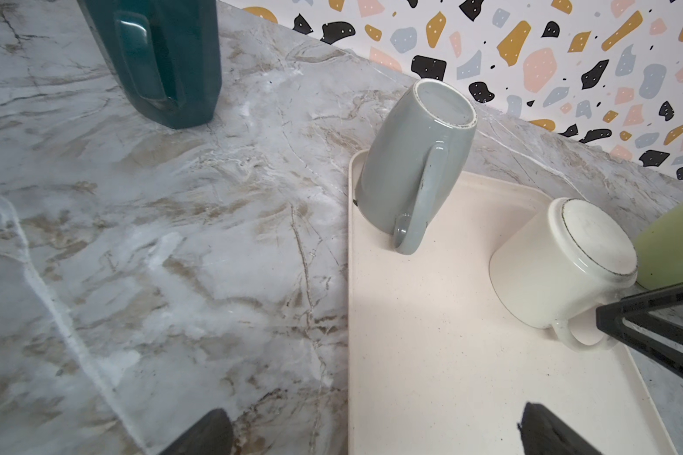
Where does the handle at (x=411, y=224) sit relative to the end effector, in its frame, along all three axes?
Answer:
2.4 centimeters right; 1.1 centimeters up; 13.8 centimeters forward.
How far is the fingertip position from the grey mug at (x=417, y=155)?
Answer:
16.5 centimeters.
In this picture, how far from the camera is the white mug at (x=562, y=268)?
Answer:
21.4 centimeters.
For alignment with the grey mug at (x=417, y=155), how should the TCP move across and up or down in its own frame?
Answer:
2.7 centimeters right; 5.4 centimeters up.
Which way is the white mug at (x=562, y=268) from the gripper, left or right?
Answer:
Right.
